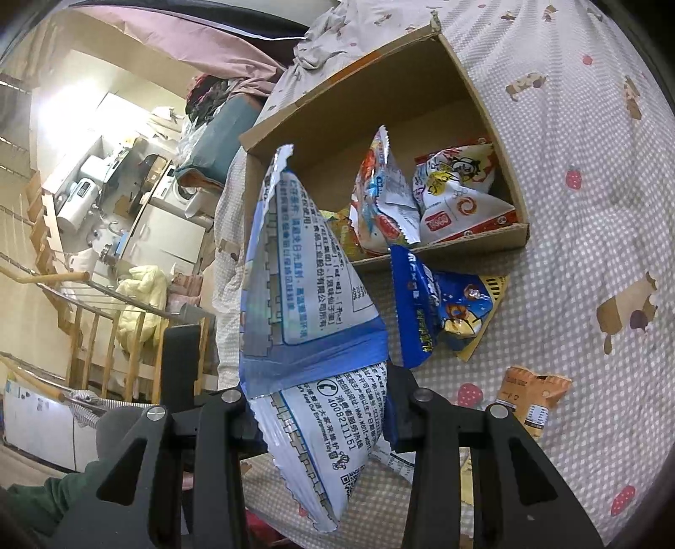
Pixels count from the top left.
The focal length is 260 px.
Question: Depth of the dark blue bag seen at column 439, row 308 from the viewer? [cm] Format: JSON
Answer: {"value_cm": 14.5}

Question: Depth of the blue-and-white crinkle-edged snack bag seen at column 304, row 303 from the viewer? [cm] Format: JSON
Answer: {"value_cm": 7.9}

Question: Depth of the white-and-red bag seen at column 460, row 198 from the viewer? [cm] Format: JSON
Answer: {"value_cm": 17.3}

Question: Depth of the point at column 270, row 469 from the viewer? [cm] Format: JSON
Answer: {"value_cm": 26.5}

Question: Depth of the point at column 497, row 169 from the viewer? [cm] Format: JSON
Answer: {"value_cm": 18.2}

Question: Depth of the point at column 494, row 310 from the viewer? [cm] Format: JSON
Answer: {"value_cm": 16.6}

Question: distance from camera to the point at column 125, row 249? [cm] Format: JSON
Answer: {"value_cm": 189.1}

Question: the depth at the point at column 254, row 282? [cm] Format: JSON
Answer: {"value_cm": 7.2}

